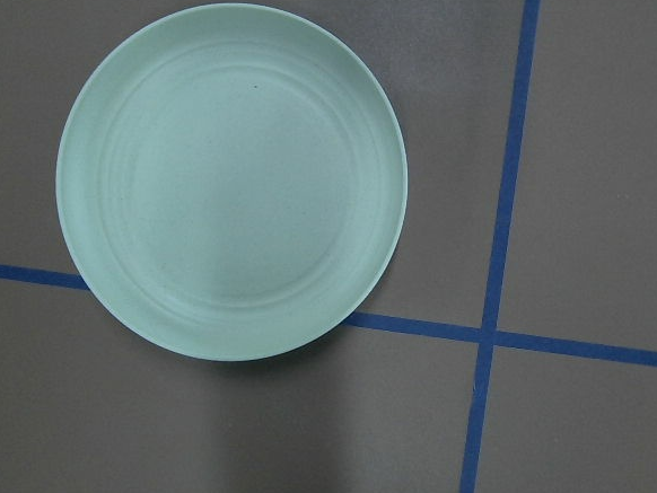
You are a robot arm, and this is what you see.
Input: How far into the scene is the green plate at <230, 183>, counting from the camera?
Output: Roughly 0.361 m.
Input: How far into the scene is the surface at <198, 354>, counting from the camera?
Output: Roughly 0.339 m.
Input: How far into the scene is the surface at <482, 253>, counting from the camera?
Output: Roughly 0.353 m.
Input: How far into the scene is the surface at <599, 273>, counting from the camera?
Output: Roughly 0.347 m.
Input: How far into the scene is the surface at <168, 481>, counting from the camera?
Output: Roughly 0.374 m.
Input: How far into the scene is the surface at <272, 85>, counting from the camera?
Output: Roughly 0.357 m.
